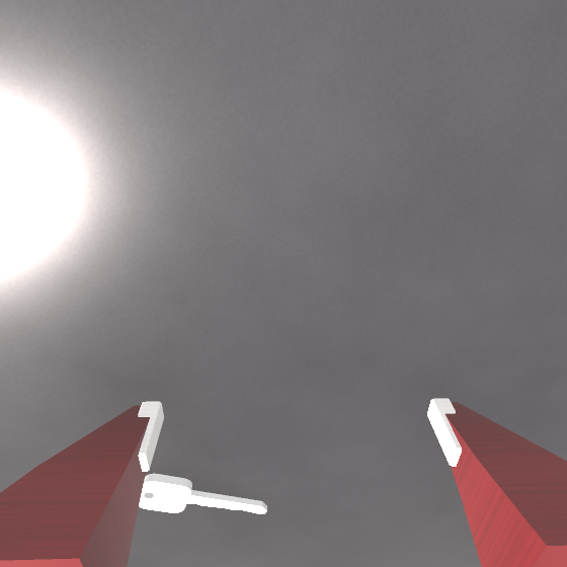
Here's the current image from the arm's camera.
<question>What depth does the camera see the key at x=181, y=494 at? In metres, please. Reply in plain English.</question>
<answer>The camera is separated from the key at x=181, y=494 by 0.157 metres.</answer>
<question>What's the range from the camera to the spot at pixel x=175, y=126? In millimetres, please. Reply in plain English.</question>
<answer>The spot at pixel x=175, y=126 has a depth from the camera of 91 millimetres.</answer>
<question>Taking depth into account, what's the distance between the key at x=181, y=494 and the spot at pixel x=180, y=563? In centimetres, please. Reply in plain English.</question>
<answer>From the key at x=181, y=494 to the spot at pixel x=180, y=563 it is 6.2 centimetres.</answer>
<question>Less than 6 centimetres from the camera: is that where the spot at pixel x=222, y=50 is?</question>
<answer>Nope.</answer>
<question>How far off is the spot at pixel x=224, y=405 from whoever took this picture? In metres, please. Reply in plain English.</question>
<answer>The spot at pixel x=224, y=405 appears at a camera distance of 0.138 metres.</answer>
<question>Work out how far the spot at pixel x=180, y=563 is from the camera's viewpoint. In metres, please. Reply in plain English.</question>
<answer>In camera coordinates, the spot at pixel x=180, y=563 has a depth of 0.191 metres.</answer>
